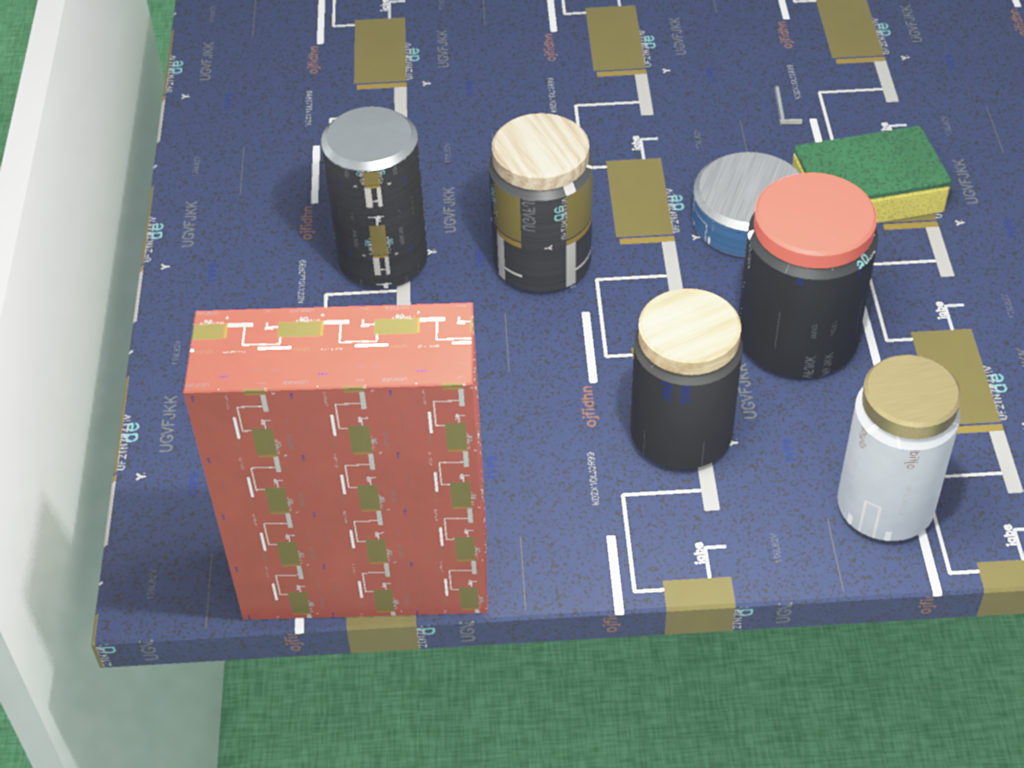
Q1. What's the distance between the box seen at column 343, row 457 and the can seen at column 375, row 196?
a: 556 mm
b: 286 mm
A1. b

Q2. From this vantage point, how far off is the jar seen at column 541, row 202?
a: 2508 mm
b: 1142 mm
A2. b

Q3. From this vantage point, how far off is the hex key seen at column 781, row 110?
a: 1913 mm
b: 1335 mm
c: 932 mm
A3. b

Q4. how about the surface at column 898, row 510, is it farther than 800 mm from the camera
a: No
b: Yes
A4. b

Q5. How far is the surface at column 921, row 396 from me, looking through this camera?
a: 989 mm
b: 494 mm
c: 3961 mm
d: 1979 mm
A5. a

